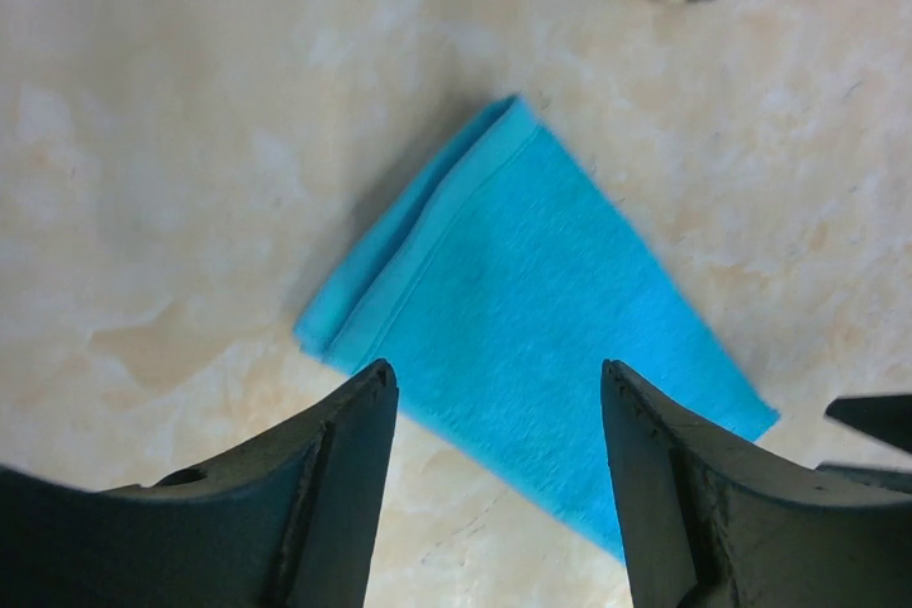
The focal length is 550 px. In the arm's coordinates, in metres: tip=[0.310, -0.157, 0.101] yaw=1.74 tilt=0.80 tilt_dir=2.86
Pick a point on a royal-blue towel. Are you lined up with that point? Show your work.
Royal-blue towel: pixel (502, 285)
Spot straight below the gripper: (423, 326)
Offset right in the picture ≈ 0.034 m
Offset up in the picture ≈ 0.014 m
Picture right, in the arm's axes = (cos(yaw), sin(yaw)) = (cos(1.74), sin(1.74)) = (-0.168, 0.986)
Picture up, in the arm's axes = (-sin(yaw), cos(yaw)) = (-0.986, -0.168)
Move = offset right × picture right + offset up × picture up = 0.034 × (-0.168, 0.986) + 0.014 × (-0.986, -0.168) = (-0.020, 0.031) m
Goal = tip + move = (0.310, -0.157) + (-0.020, 0.031) = (0.290, -0.126) m
Length of the move = √((-0.020)² + 0.031²) = 0.037 m
Lined up (within 0.02 m)? 0.037 ≥ 0.02, so no
